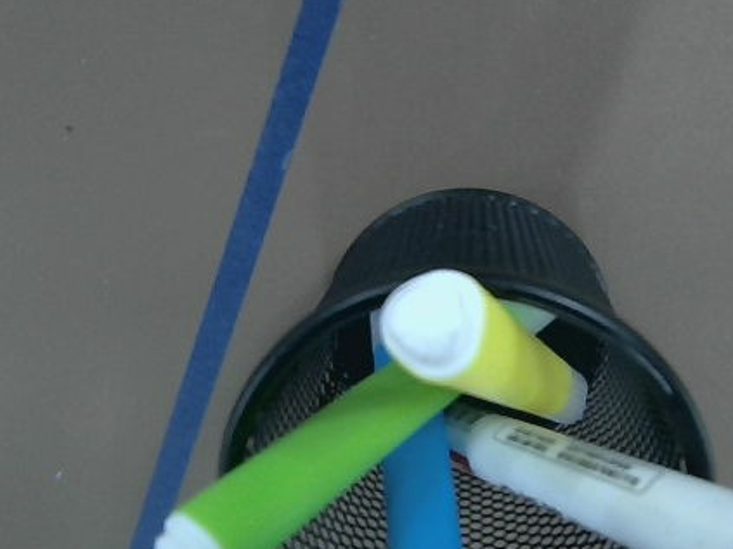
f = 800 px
Depth of the surface at (721, 104) from the viewer? Tell me briefly.
Approximately 8.1 inches.
Depth of the yellow pen at (498, 355) from the viewer? Tell me briefly.
Approximately 4.8 inches.
Depth of the surface at (207, 449) from the viewer? Tell me briefly.
Approximately 10.0 inches.
Depth of the white pen at (610, 485) from the viewer? Tell me briefly.
Approximately 5.2 inches.
